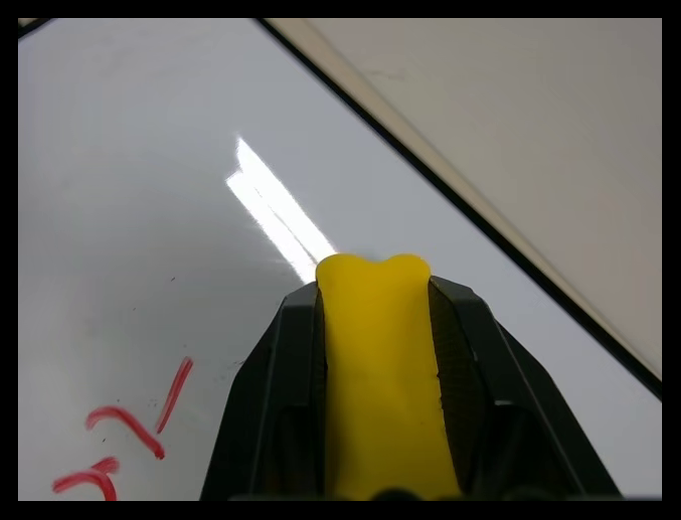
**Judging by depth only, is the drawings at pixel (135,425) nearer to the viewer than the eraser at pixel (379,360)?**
Nope.

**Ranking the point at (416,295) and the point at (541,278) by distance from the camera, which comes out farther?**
The point at (541,278).

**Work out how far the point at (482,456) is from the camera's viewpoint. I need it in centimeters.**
Roughly 6.6 cm.

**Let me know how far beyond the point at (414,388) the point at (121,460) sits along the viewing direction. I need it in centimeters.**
Roughly 2.6 cm.

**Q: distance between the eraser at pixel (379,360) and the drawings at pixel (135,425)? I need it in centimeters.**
Roughly 7.6 cm.

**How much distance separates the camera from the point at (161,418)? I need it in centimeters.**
Roughly 11.4 cm.

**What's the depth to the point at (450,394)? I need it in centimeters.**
Roughly 7.7 cm.

